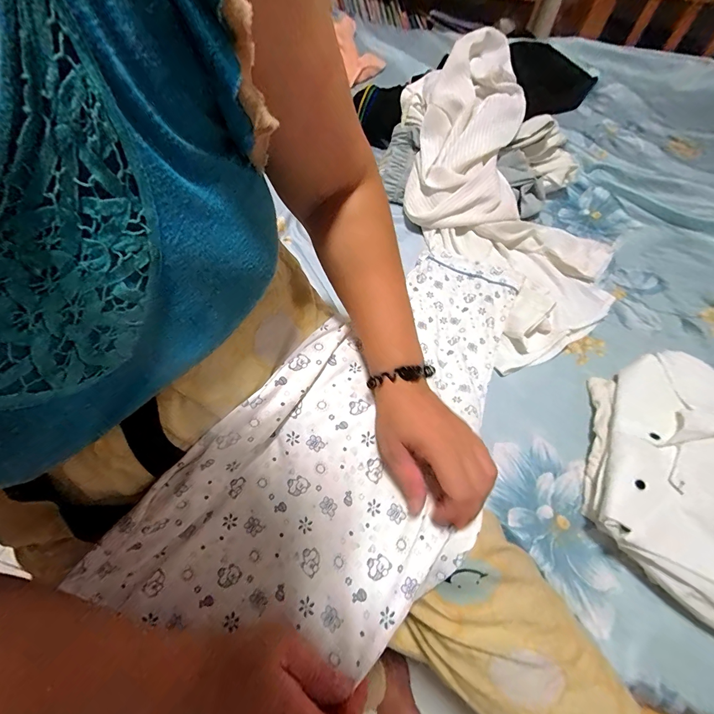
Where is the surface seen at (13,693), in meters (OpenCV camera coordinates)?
(-0.210, 0.205, 0.212)

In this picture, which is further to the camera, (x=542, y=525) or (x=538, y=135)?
(x=538, y=135)

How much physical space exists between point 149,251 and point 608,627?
579 millimetres

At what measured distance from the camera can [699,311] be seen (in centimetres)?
60.7

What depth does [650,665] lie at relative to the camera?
37.7 cm

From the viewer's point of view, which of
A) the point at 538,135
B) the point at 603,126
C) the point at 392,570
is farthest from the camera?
the point at 603,126

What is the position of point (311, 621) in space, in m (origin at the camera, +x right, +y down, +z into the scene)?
(-0.037, 0.216, 0.283)

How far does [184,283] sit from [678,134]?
1226 mm

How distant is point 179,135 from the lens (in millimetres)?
185

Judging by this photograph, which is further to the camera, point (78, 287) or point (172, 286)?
point (172, 286)

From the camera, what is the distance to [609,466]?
16.53 inches

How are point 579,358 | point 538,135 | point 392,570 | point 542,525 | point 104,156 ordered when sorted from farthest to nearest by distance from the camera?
point 538,135
point 579,358
point 542,525
point 392,570
point 104,156

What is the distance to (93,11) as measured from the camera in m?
0.141

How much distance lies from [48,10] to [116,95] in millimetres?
30

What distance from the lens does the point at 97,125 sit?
157 millimetres

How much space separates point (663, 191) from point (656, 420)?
1.871ft

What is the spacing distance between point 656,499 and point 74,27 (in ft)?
1.976

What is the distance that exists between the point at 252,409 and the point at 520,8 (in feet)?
5.930

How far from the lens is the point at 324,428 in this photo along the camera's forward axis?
33.8 cm

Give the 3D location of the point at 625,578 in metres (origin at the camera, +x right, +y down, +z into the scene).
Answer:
(0.322, 0.266, 0.417)

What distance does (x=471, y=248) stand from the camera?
0.652 metres

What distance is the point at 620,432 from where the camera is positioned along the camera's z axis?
17.73 inches

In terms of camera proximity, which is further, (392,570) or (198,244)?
(392,570)
